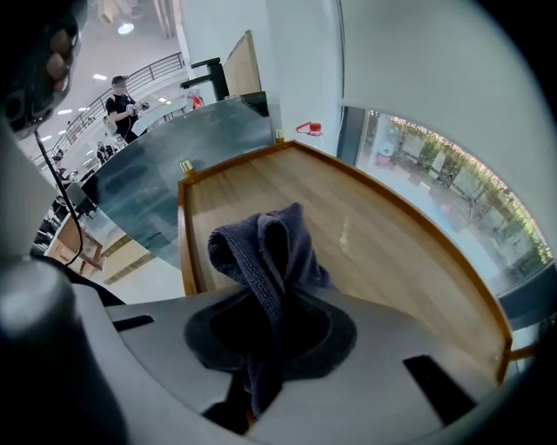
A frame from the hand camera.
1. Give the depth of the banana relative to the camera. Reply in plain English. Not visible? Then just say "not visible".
not visible
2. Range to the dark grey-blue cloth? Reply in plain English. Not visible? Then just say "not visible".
About 0.091 m.
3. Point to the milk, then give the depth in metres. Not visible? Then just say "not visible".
not visible
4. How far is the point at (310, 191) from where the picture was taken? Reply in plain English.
Maybe 0.201 m.
